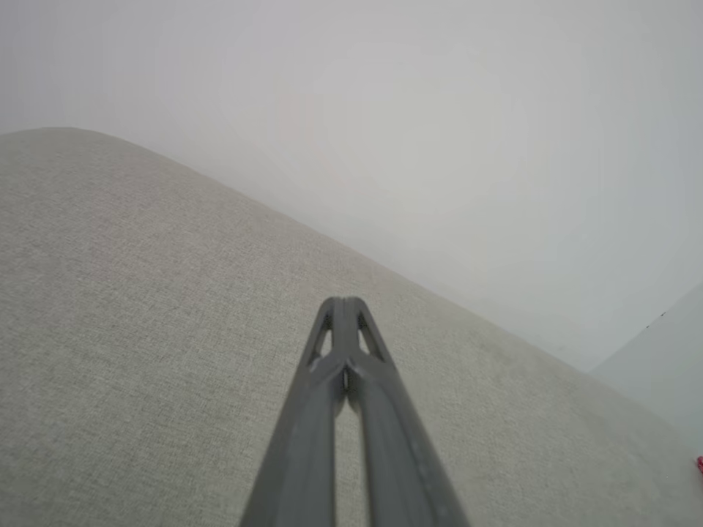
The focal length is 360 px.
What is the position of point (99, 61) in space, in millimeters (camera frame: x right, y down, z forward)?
(-365, -292, 493)

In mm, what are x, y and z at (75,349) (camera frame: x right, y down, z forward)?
(-152, 47, 194)

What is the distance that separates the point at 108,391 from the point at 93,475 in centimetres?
4.1

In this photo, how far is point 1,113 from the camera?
0.533 m

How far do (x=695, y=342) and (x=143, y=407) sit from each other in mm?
1046

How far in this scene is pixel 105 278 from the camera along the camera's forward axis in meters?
0.239

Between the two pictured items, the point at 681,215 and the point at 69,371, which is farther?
the point at 681,215

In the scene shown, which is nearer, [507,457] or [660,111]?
[507,457]

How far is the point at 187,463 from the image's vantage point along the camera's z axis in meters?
0.181

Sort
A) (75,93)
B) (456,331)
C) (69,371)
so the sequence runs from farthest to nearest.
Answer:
(75,93)
(456,331)
(69,371)

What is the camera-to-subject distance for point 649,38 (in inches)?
18.19

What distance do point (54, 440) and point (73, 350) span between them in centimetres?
5.0

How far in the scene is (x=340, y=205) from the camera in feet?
1.985

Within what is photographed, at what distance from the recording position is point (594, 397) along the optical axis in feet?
1.439

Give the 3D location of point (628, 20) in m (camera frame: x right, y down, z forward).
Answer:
(0.367, -0.322, 0.453)

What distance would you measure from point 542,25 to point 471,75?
0.347 ft

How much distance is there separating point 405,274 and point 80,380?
1.798ft

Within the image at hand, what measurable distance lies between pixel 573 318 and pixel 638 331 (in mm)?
159

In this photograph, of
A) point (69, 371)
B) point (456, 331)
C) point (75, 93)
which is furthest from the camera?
point (75, 93)

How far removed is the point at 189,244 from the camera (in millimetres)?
308

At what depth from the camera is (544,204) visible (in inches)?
23.70

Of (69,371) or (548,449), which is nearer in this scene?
(69,371)

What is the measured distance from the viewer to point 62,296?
214 millimetres
